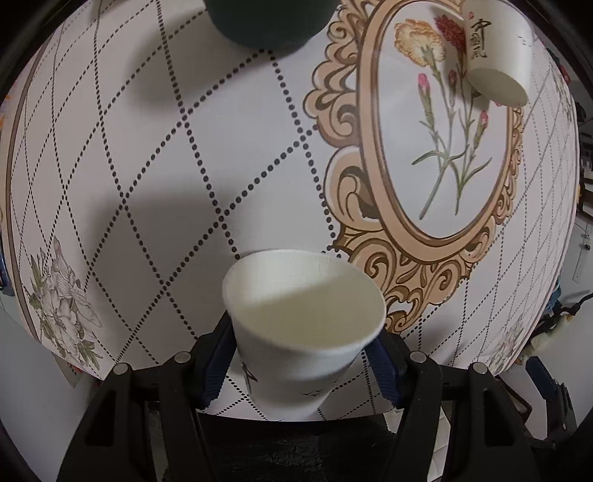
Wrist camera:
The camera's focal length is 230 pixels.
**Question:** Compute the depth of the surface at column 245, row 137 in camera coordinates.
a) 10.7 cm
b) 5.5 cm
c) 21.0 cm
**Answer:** a

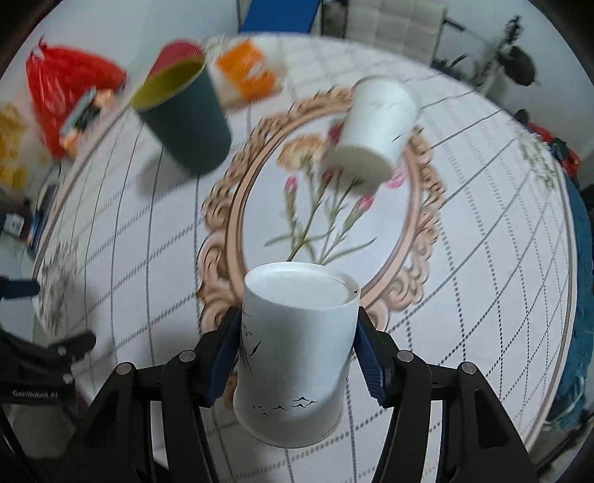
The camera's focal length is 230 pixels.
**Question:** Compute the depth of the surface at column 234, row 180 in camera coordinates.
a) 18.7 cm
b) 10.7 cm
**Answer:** a

